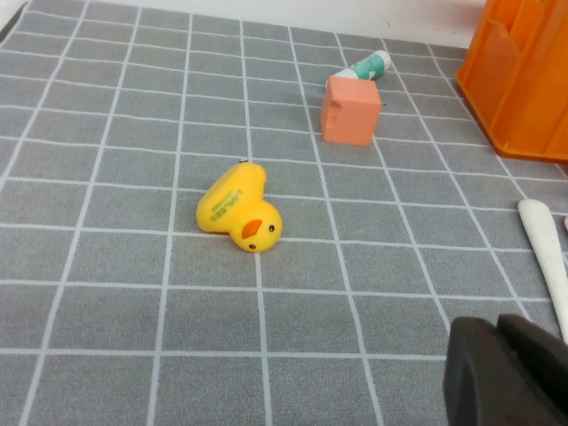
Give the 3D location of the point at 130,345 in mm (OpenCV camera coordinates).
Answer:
(-66, 56, 238)

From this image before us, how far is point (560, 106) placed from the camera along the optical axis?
38.6 centimetres

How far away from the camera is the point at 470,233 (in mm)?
337

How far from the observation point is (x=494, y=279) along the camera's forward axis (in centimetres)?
30.8

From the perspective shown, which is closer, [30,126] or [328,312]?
[328,312]

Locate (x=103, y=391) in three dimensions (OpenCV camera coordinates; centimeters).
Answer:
(-7.2, 7.0, 22.0)

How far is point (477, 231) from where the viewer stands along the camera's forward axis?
1.115 ft

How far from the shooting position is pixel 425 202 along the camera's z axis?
1.162ft

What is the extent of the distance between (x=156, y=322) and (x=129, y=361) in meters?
0.023

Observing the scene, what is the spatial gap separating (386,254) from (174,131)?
168mm

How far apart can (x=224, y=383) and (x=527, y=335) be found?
157 mm

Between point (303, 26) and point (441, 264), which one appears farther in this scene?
point (303, 26)

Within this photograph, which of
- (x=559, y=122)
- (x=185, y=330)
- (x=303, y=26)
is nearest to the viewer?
(x=185, y=330)

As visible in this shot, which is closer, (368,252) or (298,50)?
(368,252)

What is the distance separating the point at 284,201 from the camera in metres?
0.332

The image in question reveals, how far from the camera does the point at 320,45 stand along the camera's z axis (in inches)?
20.53

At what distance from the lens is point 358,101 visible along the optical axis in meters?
0.370

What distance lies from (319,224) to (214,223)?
0.233 ft

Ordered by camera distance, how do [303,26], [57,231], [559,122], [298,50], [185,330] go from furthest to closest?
[303,26]
[298,50]
[559,122]
[57,231]
[185,330]

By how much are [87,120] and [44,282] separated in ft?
0.478

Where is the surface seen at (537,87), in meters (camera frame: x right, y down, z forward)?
(0.179, -0.092, 0.377)

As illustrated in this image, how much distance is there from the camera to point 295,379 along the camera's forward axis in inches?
9.37

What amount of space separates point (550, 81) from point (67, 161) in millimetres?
325
